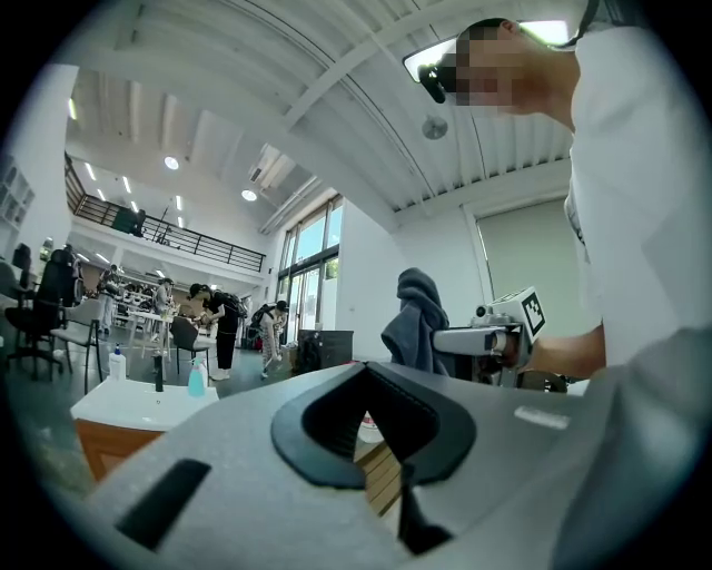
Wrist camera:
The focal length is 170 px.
[request] What's the camera depth reading for point [389, 304]?
[reply] Looks like 2.39 metres.
[request] What's the depth to point [289, 354]?
[reply] Point [289, 354] sits about 2.69 metres away.
[request] Which would the camera see as farther away: point [367, 353] or point [508, 252]?
[reply] Point [367, 353], I'd say.
[request] Tell me the distance from the camera to point [491, 275].
[reply] Roughly 1.72 metres from the viewpoint.
[request] Which has the larger depth value, point [461, 194] or point [327, 170]?
[reply] Point [461, 194] is the more distant one.
[request] Between point [491, 275] and point [508, 252], what's the distance?
[reply] approx 0.38 metres
[request] Distance of point [327, 170] relative to point [289, 354]?
[reply] ~2.83 metres
